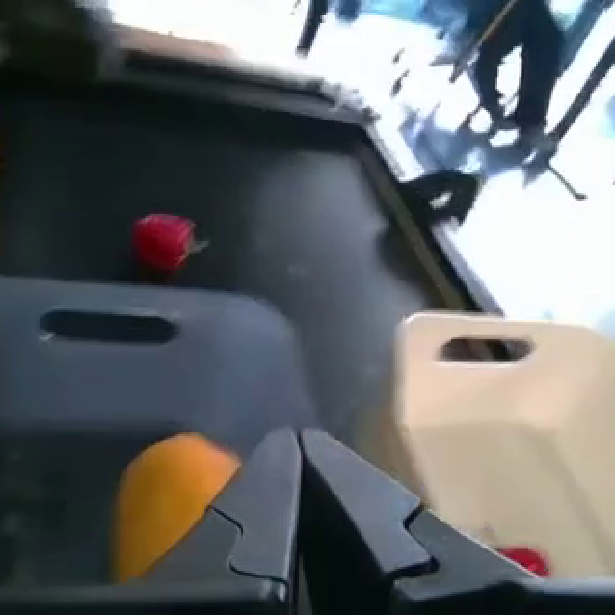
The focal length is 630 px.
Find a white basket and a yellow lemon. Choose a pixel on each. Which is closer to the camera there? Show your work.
White basket: pixel (546, 446), depth ≈ 35.5 cm
Yellow lemon: pixel (182, 471), depth ≈ 22.6 cm
Depths: 22.6 < 35.5
Closer: yellow lemon
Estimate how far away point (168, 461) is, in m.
0.231
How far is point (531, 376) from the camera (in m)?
0.336
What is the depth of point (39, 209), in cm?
40.3
